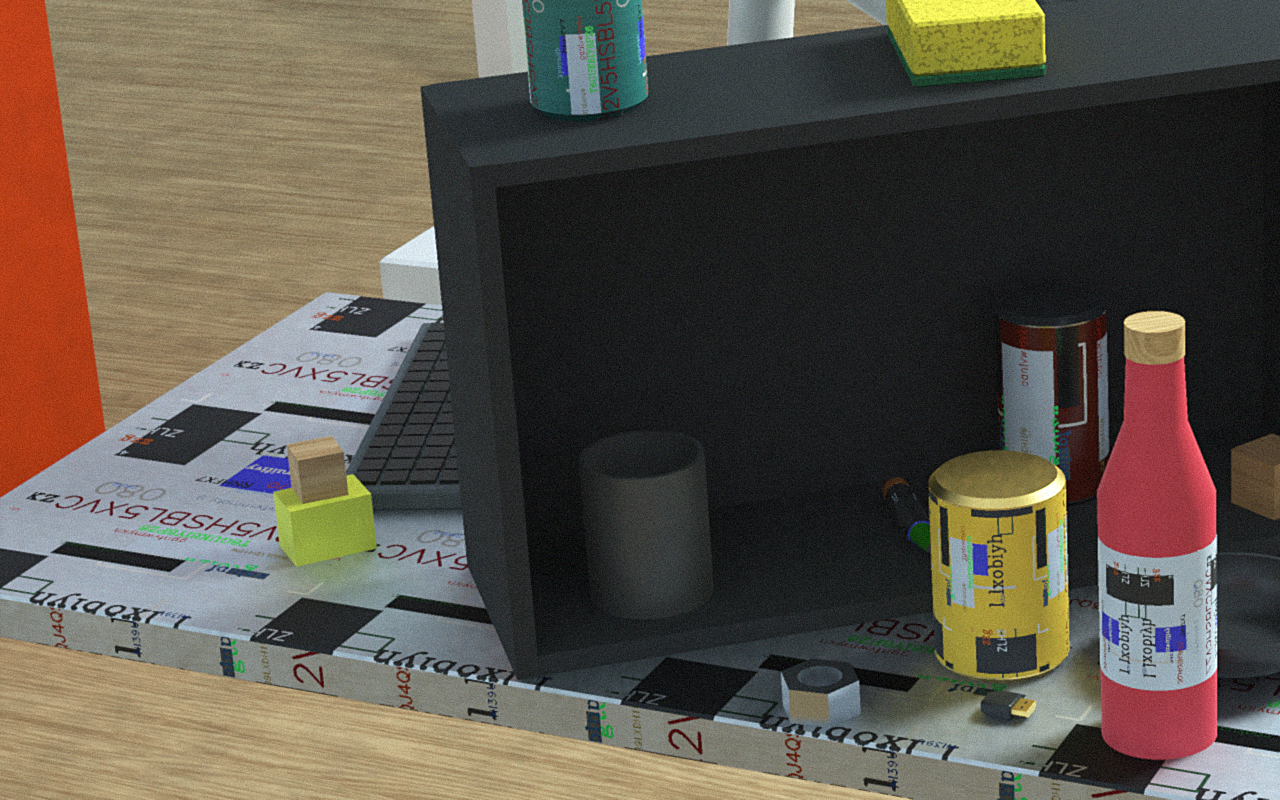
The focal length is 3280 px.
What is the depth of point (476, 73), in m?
5.209
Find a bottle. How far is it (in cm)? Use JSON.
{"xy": [1157, 560], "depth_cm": 165.4}
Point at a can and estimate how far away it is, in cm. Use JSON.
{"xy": [1055, 381], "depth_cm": 193.3}
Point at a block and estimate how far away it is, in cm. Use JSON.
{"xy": [325, 524], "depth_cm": 199.4}
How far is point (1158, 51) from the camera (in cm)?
183.2
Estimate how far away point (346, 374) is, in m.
2.293
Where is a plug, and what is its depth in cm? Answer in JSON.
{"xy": [1006, 705], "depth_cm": 174.4}
